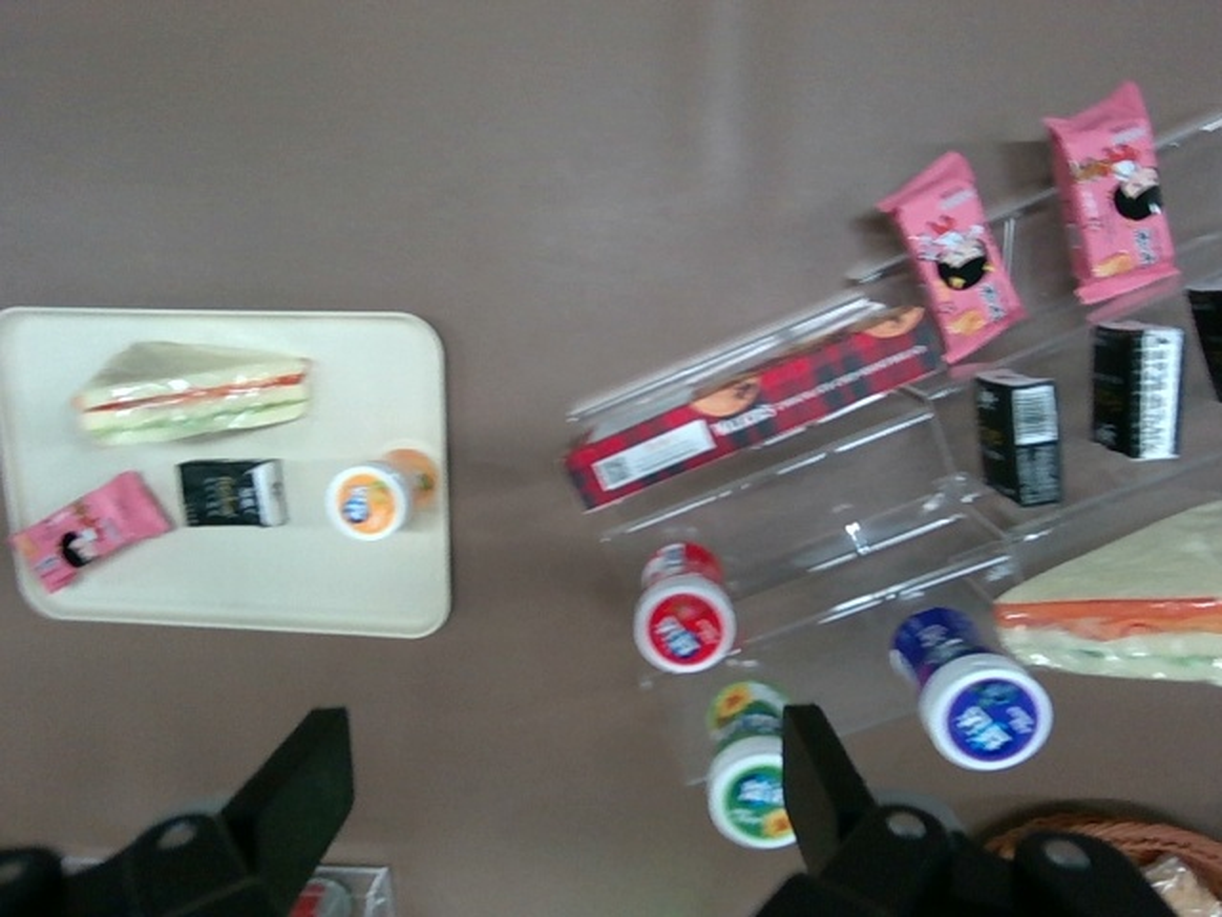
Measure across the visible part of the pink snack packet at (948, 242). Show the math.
Actual size ~ 11.7 cm
Endpoints: (918, 174), (991, 338)
Size in the image = sqrt((991 - 918)**2 + (338 - 174)**2) = 180 px
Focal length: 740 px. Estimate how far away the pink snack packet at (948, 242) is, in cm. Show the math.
Depth = focal length * actual size / size in the image = 740 * 11.7 / 180 = 48.1 cm
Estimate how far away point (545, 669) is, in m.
0.621
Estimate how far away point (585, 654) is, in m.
0.615
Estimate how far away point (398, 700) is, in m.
0.637
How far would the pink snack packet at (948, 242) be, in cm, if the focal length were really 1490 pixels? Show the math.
Depth = focal length * actual size / size in the image = 1490 * 11.7 / 180 = 96.8 cm
